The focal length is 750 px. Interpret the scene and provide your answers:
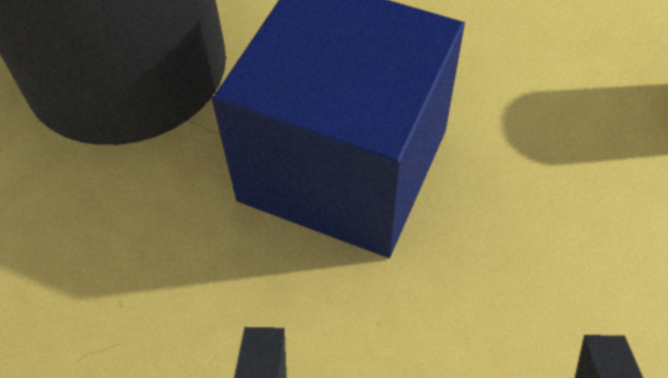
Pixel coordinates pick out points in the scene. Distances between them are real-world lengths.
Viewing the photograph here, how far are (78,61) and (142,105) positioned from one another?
3.2 cm

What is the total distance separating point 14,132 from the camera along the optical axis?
0.30 meters

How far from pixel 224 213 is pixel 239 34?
0.09 meters

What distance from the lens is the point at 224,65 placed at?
0.31m

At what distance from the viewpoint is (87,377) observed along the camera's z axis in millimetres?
243

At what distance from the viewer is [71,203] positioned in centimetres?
27.9

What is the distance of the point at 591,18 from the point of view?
1.070 ft

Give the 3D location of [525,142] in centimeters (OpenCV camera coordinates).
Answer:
(7.5, -1.8, 29.0)

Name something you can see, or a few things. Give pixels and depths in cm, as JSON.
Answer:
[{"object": "mug", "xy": [87, 29], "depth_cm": 24.1}, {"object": "cube", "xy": [338, 111], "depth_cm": 22.3}]

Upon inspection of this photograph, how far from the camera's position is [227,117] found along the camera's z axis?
9.13 inches

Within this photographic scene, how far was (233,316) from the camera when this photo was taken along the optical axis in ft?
0.83

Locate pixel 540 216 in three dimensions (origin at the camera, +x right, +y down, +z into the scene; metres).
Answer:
(0.075, 0.010, 0.272)

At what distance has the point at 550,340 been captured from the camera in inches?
9.72
